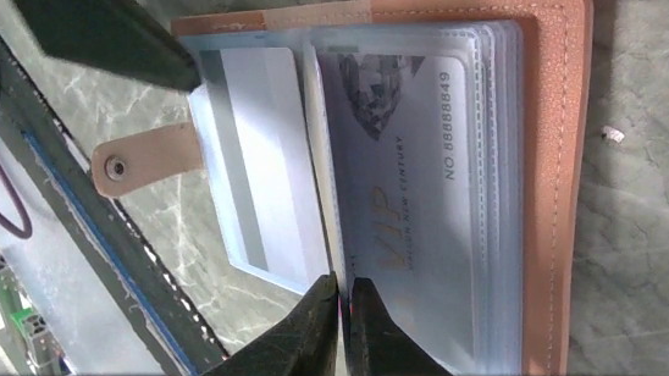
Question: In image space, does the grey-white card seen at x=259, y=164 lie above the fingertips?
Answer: Yes

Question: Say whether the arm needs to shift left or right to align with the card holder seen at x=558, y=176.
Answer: Right

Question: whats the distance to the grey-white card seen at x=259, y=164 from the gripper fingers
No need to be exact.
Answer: Roughly 6 cm

